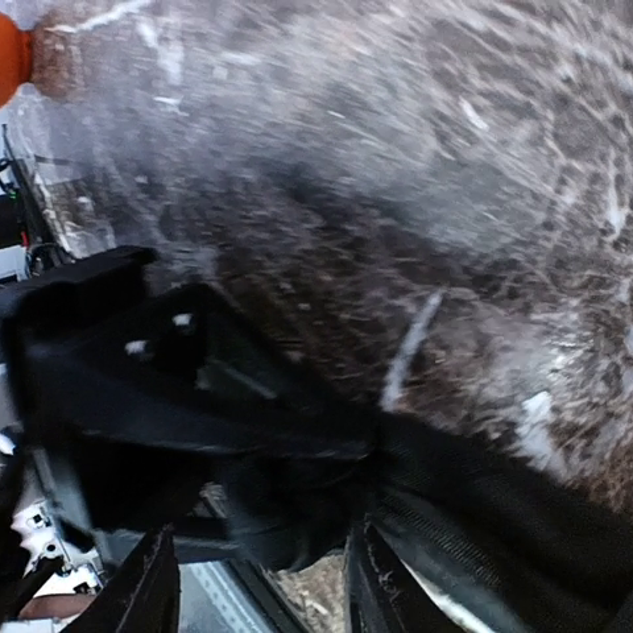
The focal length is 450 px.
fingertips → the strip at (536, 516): 0.062 m
